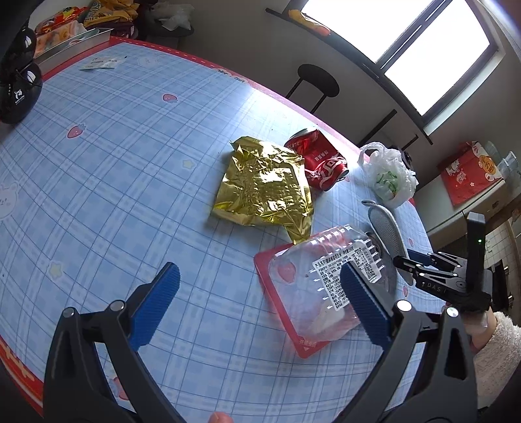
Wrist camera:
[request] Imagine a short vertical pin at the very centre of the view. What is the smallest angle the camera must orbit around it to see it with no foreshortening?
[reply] 50 degrees
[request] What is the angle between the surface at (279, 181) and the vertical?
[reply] 84 degrees
